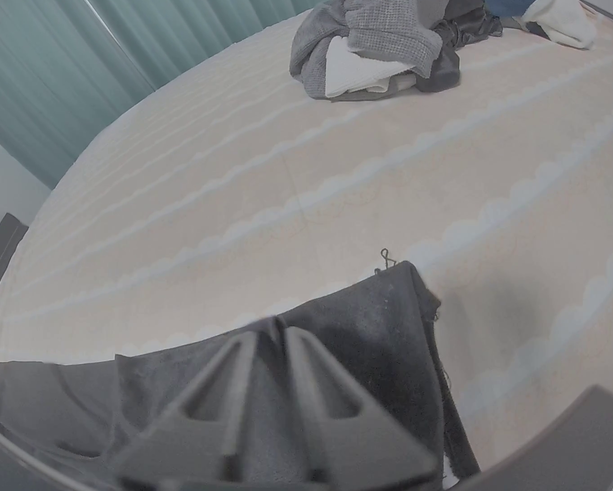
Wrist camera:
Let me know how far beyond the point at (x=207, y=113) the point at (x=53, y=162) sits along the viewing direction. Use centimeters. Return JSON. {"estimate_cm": 89}
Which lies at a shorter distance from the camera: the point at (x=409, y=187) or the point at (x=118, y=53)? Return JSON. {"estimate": "point at (x=409, y=187)"}
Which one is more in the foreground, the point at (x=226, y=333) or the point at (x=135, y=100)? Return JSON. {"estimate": "point at (x=226, y=333)"}
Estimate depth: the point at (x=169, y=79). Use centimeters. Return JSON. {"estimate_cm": 106}
